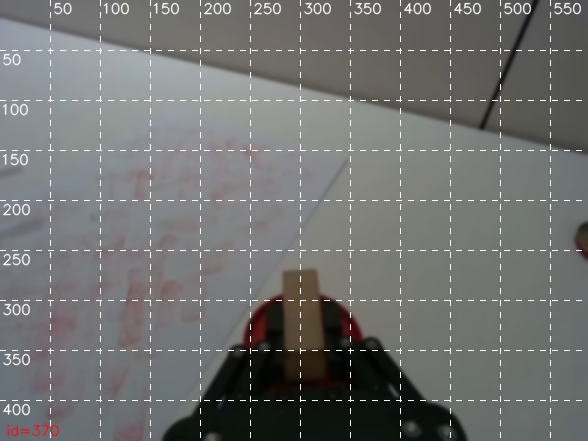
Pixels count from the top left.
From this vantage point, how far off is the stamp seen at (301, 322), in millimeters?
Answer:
158
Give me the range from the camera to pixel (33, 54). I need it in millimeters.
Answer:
497
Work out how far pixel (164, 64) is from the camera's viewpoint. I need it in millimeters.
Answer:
495
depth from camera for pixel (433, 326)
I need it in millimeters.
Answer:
215
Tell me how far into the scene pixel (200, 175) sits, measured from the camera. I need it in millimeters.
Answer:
311
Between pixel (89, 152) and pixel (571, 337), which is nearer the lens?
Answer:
pixel (571, 337)
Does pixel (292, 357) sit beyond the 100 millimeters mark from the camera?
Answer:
yes
